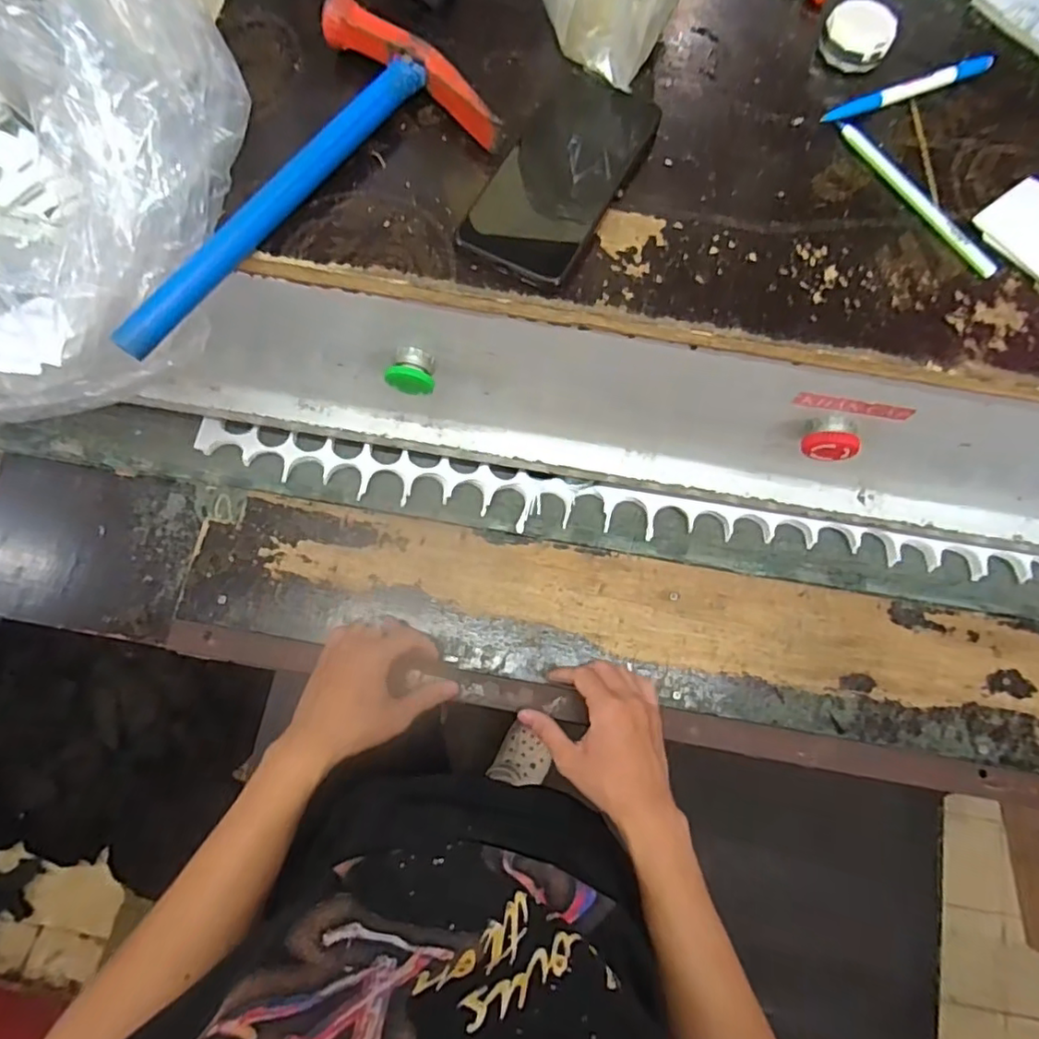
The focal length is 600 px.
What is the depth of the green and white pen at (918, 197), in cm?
39.1
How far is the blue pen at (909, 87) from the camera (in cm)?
41.7
